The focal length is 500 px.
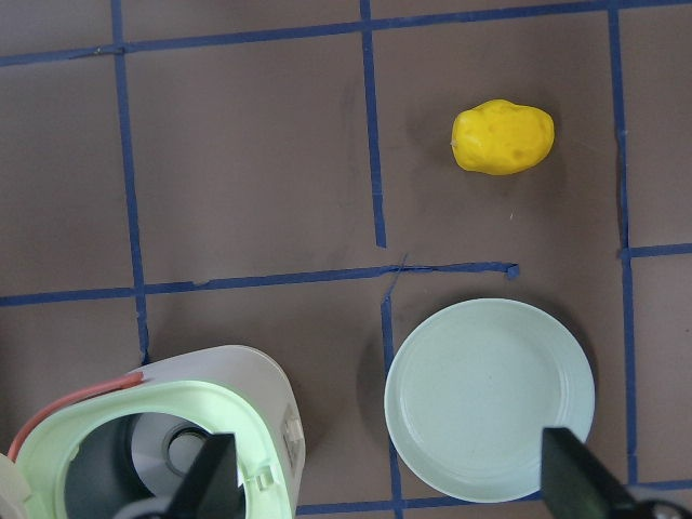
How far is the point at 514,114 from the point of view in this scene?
431 mm

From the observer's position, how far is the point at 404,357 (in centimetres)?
48.0

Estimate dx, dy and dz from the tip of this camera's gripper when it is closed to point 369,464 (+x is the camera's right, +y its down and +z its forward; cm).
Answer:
(0.6, 15.1, 34.6)

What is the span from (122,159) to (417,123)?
29.2 cm

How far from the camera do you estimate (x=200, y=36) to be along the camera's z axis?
19.06 inches

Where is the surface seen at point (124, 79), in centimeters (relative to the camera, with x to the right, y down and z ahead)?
(-22.3, -17.3, 48.8)

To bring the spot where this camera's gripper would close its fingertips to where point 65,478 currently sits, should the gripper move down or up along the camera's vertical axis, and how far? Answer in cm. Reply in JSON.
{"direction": "down", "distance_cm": 10.9}

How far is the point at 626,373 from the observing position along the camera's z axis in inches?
19.40

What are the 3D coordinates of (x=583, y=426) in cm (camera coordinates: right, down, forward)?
(22.2, 16.4, 48.0)

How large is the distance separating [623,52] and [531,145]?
0.149 meters

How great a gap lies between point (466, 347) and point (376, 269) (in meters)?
0.115

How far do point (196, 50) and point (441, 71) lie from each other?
0.783ft

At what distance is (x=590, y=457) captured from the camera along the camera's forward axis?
0.412 ft

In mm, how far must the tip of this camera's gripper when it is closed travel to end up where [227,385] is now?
217

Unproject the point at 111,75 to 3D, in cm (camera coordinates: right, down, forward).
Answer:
(-23.6, -17.7, 48.8)

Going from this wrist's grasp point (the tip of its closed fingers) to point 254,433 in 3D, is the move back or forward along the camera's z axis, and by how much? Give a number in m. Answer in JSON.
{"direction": "forward", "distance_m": 0.177}

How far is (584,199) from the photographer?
48.4cm

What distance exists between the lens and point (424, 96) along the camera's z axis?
0.482 meters

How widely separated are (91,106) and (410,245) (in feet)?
1.124

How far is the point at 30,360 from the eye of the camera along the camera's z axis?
510 mm

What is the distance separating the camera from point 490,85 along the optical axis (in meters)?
0.479

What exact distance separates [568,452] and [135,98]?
0.493 m
